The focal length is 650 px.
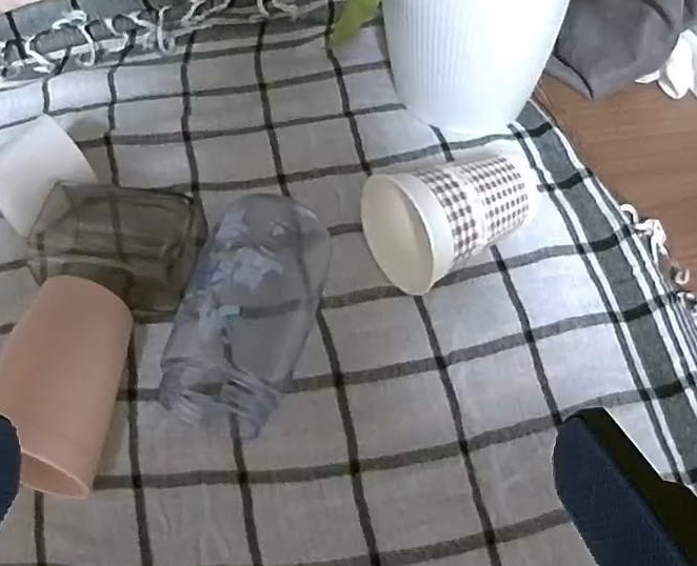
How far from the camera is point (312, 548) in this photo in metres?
0.311

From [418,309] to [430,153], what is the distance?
0.436 feet

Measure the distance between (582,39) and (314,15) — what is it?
23.8 cm

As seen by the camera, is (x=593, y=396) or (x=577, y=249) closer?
(x=593, y=396)

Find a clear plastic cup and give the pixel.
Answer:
[251, 305]

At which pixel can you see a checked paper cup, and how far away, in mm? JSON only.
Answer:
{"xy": [451, 210], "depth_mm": 355}

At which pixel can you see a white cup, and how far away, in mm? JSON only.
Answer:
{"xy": [35, 163], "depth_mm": 378}

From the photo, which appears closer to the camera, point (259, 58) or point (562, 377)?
point (562, 377)

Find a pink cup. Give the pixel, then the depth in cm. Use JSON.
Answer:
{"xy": [66, 379], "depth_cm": 29.8}

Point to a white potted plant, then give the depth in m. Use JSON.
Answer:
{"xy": [472, 11], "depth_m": 0.372}

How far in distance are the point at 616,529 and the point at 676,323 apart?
33.7 centimetres

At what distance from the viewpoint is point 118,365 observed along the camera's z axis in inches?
13.15

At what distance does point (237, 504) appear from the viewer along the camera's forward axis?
1.060ft

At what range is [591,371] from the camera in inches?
14.41

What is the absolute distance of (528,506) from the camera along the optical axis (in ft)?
1.059

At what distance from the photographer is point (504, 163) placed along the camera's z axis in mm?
387

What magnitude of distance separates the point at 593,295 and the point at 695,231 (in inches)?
4.49

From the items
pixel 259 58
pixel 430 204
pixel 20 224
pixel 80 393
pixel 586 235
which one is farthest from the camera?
pixel 259 58

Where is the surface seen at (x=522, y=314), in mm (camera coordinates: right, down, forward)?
(107, 20, 389)

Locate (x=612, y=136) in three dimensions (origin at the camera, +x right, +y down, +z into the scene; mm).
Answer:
(214, -113, 482)

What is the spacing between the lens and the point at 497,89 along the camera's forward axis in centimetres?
43.8

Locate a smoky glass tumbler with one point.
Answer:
(119, 237)

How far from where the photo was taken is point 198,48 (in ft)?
1.727
